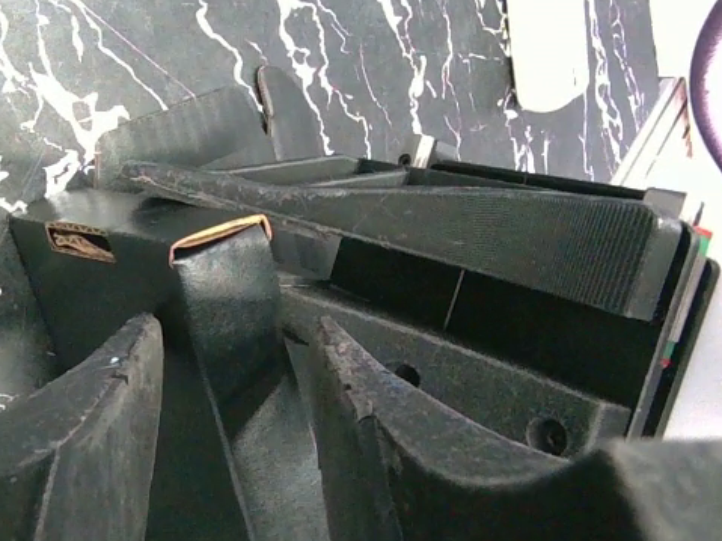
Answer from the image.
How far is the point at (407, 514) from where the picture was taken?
6.5cm

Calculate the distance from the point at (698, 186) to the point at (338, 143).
55.5cm

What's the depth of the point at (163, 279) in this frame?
13.0cm

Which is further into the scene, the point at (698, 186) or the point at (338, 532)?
the point at (698, 186)

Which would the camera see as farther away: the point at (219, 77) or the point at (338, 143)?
the point at (338, 143)

